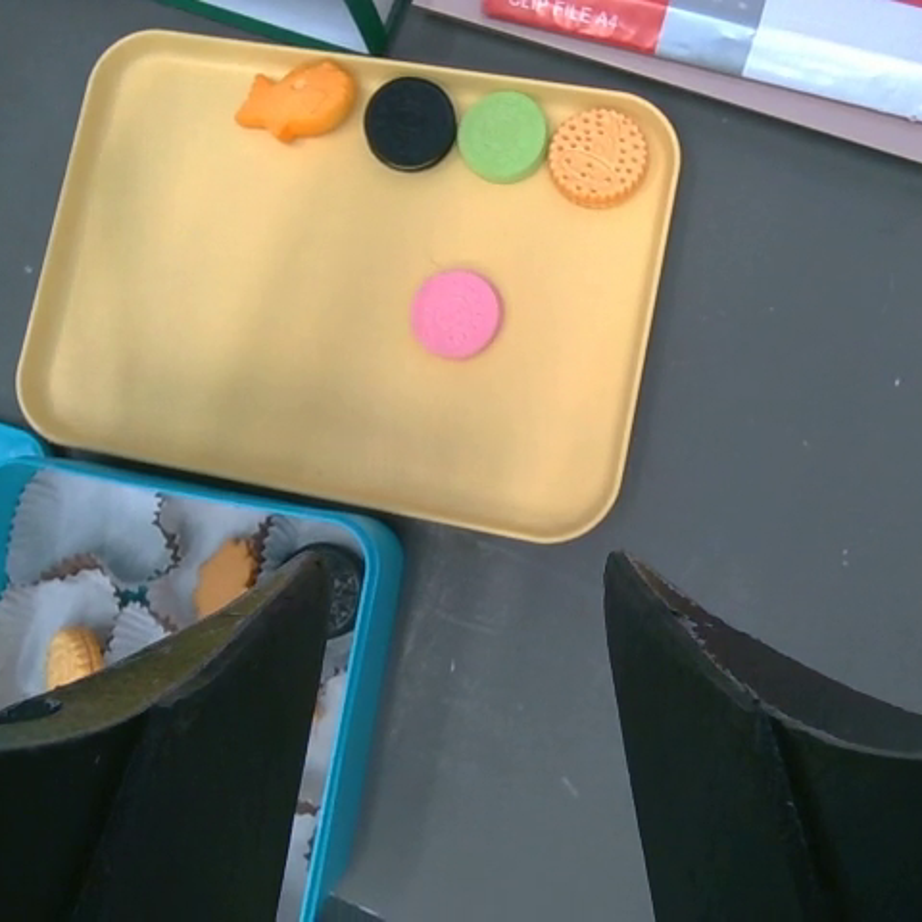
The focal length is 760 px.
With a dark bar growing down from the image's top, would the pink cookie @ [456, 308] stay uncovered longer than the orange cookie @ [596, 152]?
Yes.
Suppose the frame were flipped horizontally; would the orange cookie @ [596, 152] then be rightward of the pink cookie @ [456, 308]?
No.
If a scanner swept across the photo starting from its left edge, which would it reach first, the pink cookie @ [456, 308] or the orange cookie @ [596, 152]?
The pink cookie.
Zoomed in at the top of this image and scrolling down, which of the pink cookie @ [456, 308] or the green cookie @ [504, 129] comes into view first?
The green cookie.
